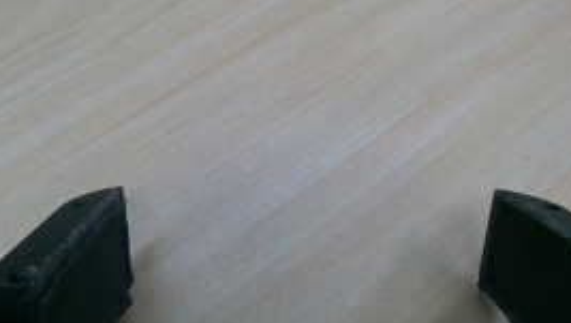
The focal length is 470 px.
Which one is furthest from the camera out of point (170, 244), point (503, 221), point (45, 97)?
point (45, 97)

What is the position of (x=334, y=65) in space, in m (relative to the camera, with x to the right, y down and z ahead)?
(0.014, -0.028, 0.140)

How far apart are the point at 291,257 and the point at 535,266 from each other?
0.051 m

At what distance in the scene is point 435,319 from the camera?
10.3 centimetres

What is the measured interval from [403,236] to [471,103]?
0.048 meters

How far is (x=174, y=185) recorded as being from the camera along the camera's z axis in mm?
117

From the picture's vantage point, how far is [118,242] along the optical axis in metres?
0.084

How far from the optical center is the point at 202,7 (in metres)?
0.150

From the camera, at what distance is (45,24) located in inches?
5.64

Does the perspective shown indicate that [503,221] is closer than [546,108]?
Yes

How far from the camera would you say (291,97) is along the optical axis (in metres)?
0.133

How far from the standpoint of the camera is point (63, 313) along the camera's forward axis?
0.210 feet

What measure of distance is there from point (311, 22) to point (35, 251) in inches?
4.35

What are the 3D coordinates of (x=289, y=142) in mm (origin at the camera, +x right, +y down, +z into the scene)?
(1, -5, 125)

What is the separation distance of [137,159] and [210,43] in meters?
0.044

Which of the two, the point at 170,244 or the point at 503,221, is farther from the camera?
the point at 170,244

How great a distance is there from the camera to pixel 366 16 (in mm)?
152

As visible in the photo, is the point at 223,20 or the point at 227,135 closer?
the point at 227,135

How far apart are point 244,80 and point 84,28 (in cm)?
5.4

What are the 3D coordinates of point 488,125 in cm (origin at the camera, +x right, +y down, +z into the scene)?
(5.6, -1.0, 13.2)

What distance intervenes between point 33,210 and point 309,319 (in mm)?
72

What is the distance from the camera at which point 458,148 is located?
12.7 centimetres

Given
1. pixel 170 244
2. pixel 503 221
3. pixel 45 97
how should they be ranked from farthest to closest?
pixel 45 97 > pixel 170 244 > pixel 503 221
